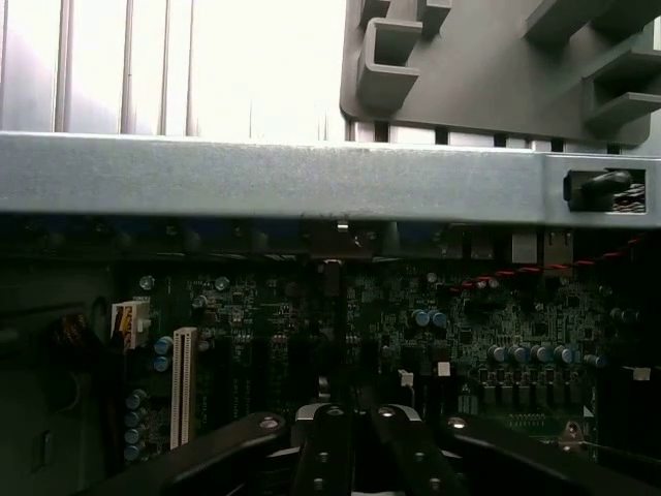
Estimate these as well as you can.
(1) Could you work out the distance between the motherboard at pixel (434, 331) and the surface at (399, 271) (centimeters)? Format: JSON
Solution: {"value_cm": 4}
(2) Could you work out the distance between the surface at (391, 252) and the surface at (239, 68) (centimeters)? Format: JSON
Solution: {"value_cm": 19}
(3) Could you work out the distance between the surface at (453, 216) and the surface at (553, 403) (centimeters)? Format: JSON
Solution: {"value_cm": 21}
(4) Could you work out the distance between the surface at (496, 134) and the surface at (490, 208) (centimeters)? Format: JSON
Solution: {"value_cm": 20}
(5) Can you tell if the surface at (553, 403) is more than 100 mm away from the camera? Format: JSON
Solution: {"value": true}
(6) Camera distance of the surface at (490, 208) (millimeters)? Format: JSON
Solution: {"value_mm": 88}
